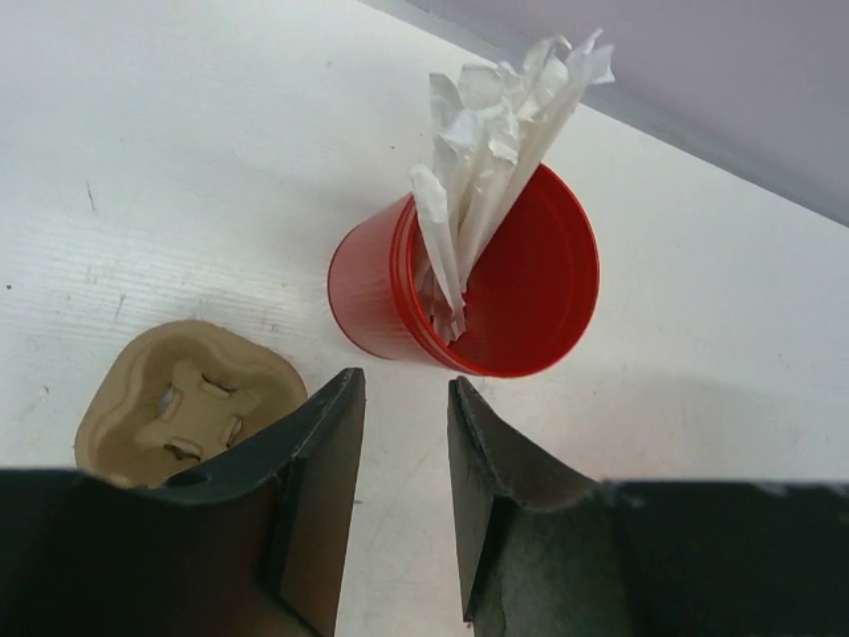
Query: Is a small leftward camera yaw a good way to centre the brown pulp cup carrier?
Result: yes
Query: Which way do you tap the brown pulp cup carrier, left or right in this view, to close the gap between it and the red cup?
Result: right
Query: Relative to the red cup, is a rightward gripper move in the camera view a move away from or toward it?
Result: toward
